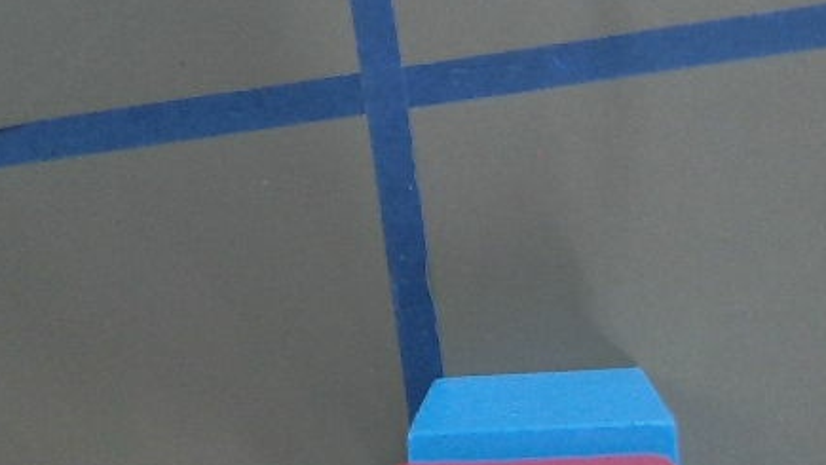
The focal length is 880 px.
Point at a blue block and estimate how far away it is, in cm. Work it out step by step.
Pixel: (604, 410)
Endpoints: (418, 414), (673, 417)
Apparent size = sqrt((673 - 418)**2 + (417 - 414)**2) = 255 px
True size ~ 5.1 cm
Distance = focal length * true size / apparent size = 880 * 5.1 / 255 = 17.6 cm
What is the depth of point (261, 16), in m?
0.213
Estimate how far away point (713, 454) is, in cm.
21.2
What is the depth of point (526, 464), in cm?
15.6
